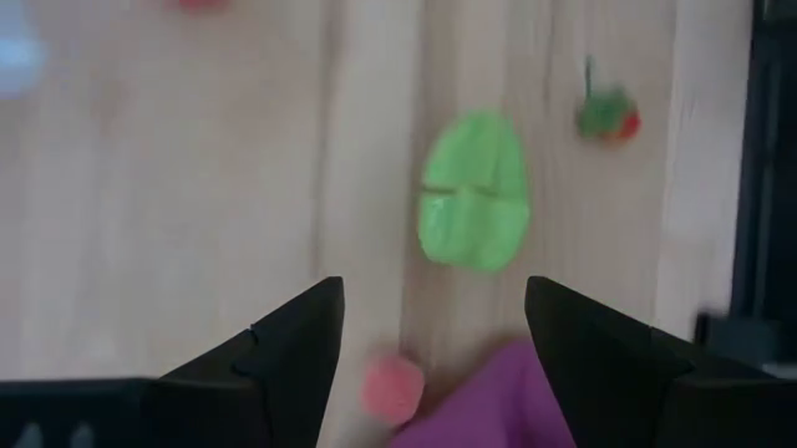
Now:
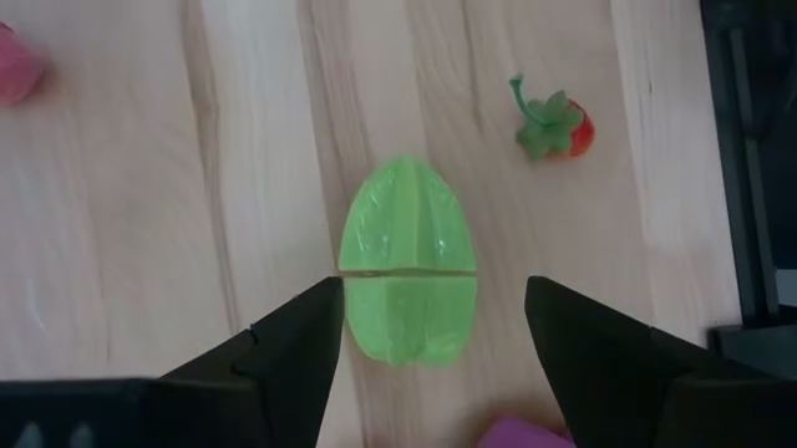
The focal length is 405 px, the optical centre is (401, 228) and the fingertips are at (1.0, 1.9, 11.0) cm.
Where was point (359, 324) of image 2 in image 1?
[426, 227]
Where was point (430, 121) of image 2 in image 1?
[507, 87]
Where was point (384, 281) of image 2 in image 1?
[453, 197]
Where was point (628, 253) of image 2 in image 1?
[645, 233]
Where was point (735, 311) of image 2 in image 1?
[725, 303]
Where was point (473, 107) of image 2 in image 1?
[545, 83]
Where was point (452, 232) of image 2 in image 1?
[514, 171]
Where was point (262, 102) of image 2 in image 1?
[378, 47]
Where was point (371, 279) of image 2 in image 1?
[443, 195]
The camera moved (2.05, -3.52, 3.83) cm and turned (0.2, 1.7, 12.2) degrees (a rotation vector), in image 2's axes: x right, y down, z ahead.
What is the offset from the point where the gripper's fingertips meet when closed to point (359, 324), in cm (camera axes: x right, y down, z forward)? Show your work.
Match in image 1: (426, 227)
Lens distortion: small
Without the rotation = (426, 227) rotated by (-0.2, -1.7, -12.2) degrees = (413, 224)
Disparity in y = 224 - 324 = -100 px
Pixels from centre = 224 - 228 = -4 px
Depth = (focal length × move down - pixels from centre × move ahead) / disparity = (405 × (-3.52) - (-4) × 3.83) / (-100) = (-1425.6 - (-15.32)) / (-100) = -1410.28 / (-100) = 14.1 cm
Right of the camera = (x - centre x) × depth / focal length = (359 - 401) × 14.1 / 405 = -1.5 cm
Down from the camera = (y - centre y) × depth / focal length = (324 - 228) × 14.1 / 405 = 3.3 cm
From the fingertips = (right, down, depth) - fingertips = (-1.5, 3.3, 14.1) - (1.0, 1.9, 11.0) = (-2.5, 1.4, 3.1) cm
Between the fingers? no
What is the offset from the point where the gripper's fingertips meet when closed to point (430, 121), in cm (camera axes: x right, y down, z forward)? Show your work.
Match in image 1: (507, 87)
Lens distortion: small
Without the rotation = (507, 87) rotated by (-0.2, -1.7, -12.2) degrees = (463, 72)
Disparity in y = 72 - 121 = -49 px
Pixels from centre = 72 - 228 = -156 px
Depth = (focal length × move down - pixels from centre × move ahead) / disparity = (405 × (-3.52) - (-156) × 3.83) / (-49) = (-1425.6 - (-597.48)) / (-49) = -828.12 / (-49) = 16.9 cm
Right of the camera = (x - centre x) × depth / focal length = (430 - 401) × 16.9 / 405 = 1.2 cm
Down from the camera = (y - centre y) × depth / focal length = (121 - 228) × 16.9 / 405 = -4.5 cm
From the fingertips = (right, down, depth) - fingertips = (1.2, -4.5, 16.9) - (1.0, 1.9, 11.0) = (0.2, -6.4, 5.9) cm
Between the fingers? no
